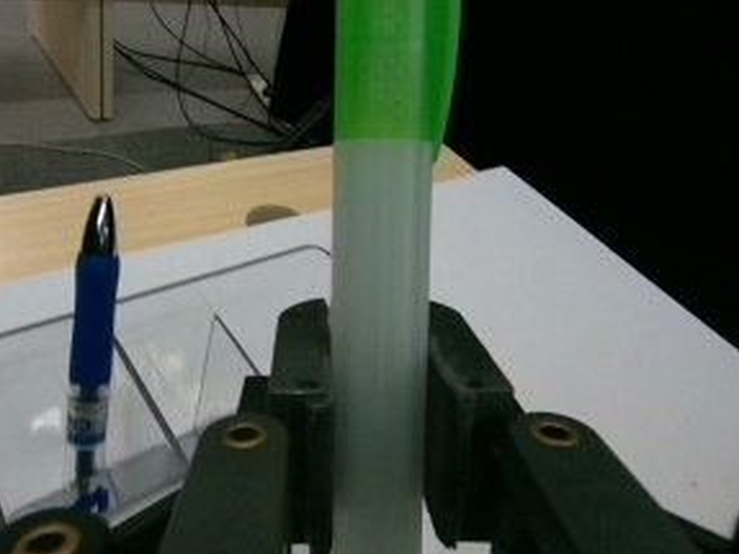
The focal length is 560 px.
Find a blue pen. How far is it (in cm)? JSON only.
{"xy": [96, 261], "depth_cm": 15.1}
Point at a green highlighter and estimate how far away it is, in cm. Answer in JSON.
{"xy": [374, 81], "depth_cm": 7.4}
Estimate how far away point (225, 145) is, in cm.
171.6
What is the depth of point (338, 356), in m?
0.086
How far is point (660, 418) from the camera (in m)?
0.347
